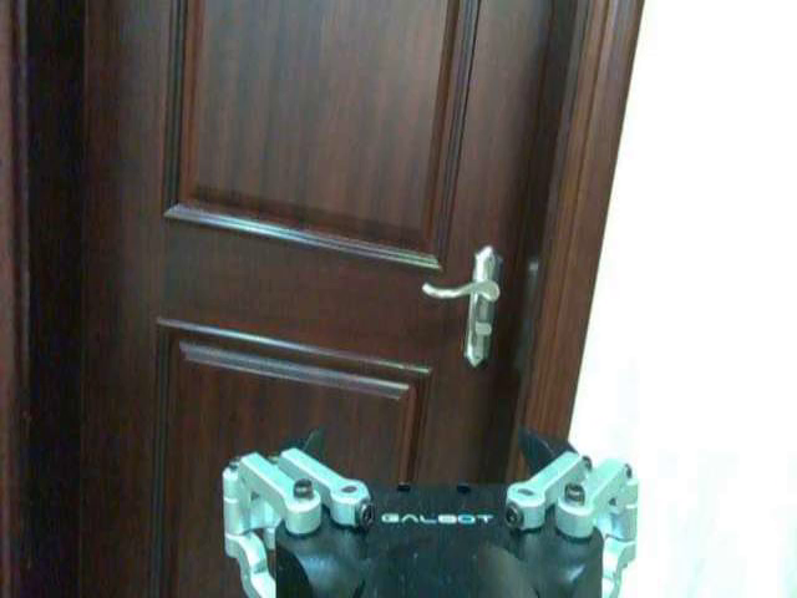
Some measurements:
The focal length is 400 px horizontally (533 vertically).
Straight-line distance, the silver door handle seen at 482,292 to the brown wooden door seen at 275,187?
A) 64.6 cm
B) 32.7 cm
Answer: B) 32.7 cm
